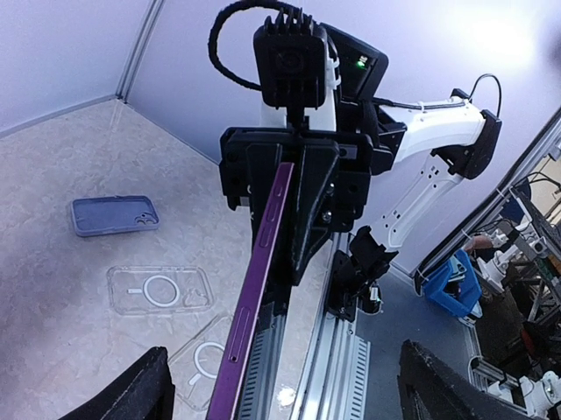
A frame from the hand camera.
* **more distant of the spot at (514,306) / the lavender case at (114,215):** The spot at (514,306).
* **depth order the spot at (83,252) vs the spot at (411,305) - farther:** The spot at (411,305).
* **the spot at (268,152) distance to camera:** 0.179 m.
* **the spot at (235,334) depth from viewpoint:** 0.094 m.
